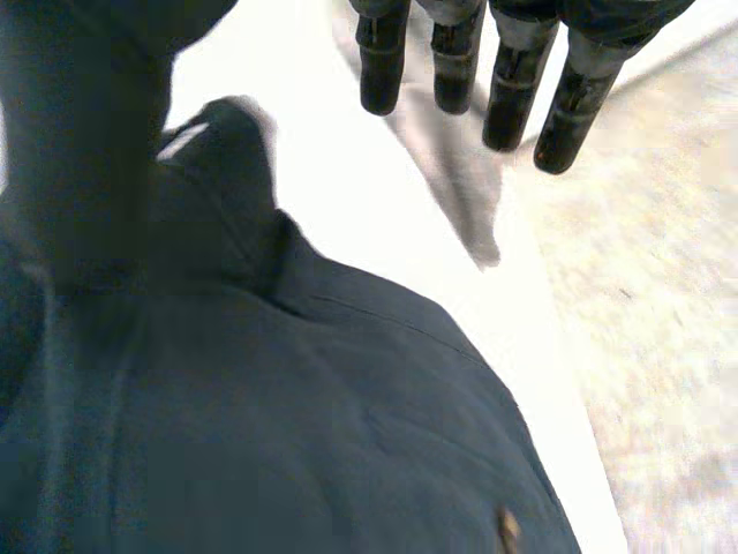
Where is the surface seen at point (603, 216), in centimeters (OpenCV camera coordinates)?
(37.1, -8.8, 70.2)

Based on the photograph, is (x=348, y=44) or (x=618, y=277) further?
(x=618, y=277)

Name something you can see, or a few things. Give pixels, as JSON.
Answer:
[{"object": "garment", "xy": [324, 440]}]

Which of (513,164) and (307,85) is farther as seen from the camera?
(513,164)

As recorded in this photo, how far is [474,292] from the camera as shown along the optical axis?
17.46 inches

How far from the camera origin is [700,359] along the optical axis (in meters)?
0.545

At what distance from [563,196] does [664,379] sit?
33.3 centimetres

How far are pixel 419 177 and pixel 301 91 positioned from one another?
144 mm

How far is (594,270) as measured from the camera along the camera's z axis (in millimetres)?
678

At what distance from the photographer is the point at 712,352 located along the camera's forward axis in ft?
1.775

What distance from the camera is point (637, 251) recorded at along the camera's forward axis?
0.646 metres

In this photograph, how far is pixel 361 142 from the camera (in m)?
0.381

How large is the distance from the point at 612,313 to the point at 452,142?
0.370m

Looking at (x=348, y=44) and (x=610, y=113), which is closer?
(x=348, y=44)

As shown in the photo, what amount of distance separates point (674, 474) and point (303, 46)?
23.77 inches

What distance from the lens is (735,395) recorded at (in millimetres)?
511

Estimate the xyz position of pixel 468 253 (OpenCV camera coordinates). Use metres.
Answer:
(0.106, -0.020, 0.464)

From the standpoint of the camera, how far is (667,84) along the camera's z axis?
28.31 inches
